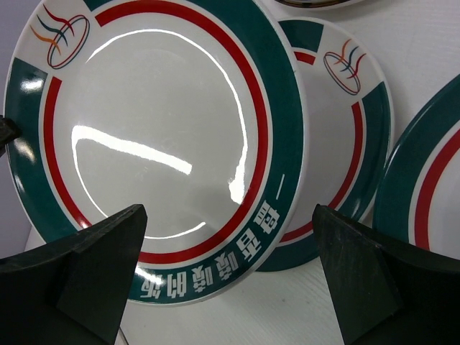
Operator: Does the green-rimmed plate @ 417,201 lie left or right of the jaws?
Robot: The answer is right.
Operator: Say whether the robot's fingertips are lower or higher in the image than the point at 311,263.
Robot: The robot's fingertips are higher in the image.
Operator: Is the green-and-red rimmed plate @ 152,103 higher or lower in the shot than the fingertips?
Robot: In the shot, the green-and-red rimmed plate @ 152,103 appears higher than the fingertips.
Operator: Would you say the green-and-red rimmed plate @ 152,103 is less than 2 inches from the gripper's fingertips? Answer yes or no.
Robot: no
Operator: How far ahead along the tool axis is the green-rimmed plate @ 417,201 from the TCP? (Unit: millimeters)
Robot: Something like 5 millimeters.
